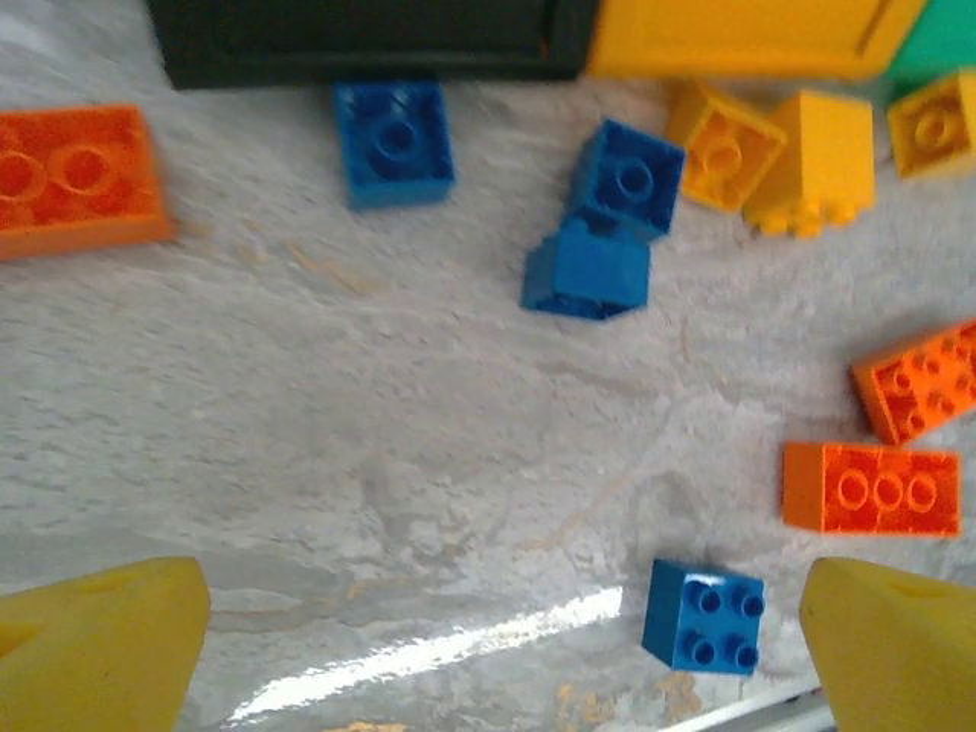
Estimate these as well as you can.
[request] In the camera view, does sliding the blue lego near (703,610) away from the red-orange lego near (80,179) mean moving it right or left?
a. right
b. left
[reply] a
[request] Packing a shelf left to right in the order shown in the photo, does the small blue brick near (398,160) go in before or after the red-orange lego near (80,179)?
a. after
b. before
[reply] a
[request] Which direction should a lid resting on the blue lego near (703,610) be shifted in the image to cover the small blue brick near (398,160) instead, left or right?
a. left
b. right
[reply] a
